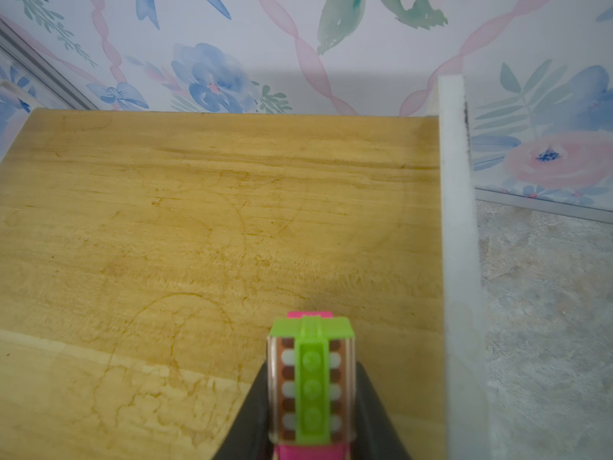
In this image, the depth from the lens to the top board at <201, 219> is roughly 14 centimeters.
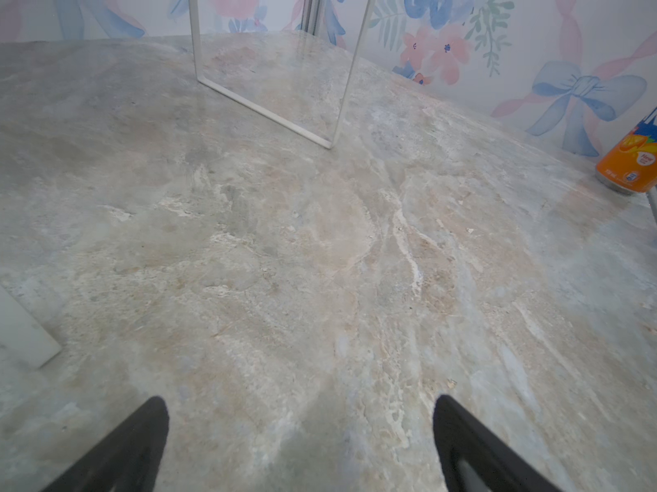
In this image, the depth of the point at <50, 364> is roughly 11 centimeters.
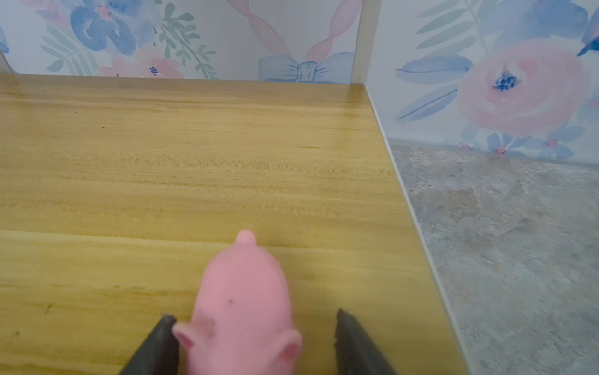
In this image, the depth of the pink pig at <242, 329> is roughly 8 centimeters.
